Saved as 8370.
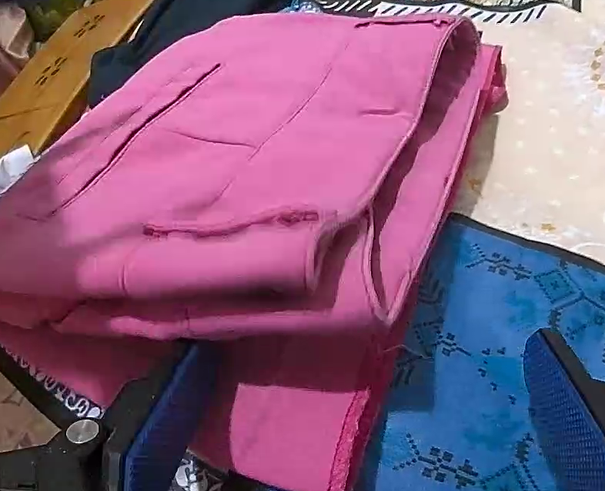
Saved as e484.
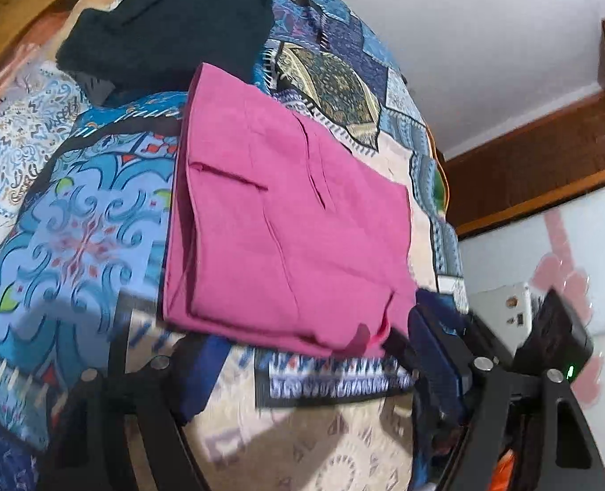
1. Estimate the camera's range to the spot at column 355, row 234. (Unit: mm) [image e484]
It's 200 mm away.
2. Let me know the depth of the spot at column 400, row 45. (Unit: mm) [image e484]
I'd say 1257 mm.
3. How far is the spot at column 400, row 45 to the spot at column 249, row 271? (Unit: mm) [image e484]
About 1780 mm apart.
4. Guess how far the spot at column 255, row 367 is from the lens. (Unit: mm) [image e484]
117 mm from the camera.
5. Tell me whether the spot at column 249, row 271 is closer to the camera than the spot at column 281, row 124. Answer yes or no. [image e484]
yes
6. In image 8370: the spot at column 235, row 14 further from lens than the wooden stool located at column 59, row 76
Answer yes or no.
no
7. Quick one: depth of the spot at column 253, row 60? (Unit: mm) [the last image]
The spot at column 253, row 60 sits about 268 mm away.
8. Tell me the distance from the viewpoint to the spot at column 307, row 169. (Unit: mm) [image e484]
Depth: 197 mm.
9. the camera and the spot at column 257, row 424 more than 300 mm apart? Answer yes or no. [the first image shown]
no
